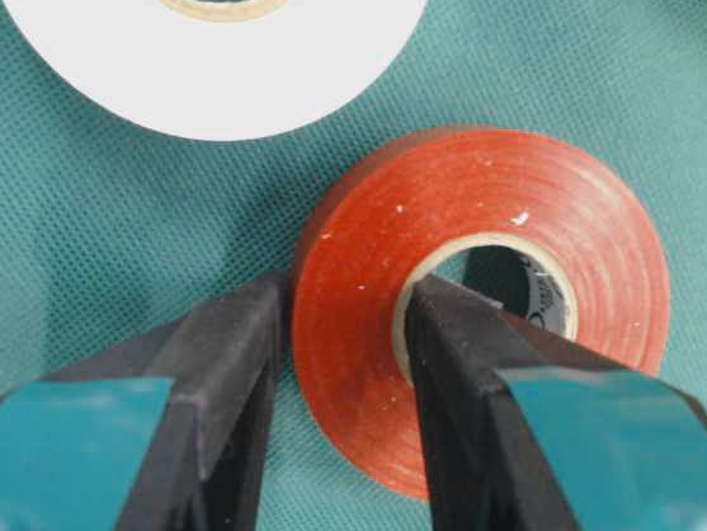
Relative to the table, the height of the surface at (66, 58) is 1.7cm.
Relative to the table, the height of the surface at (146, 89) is 1.7cm.
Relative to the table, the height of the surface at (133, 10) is 1.7cm.
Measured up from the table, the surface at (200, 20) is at 1.7cm.
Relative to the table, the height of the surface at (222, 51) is 1.7cm.
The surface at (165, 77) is 1.7cm above the table.
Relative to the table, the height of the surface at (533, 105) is 0.0cm.
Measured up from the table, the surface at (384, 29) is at 1.8cm.
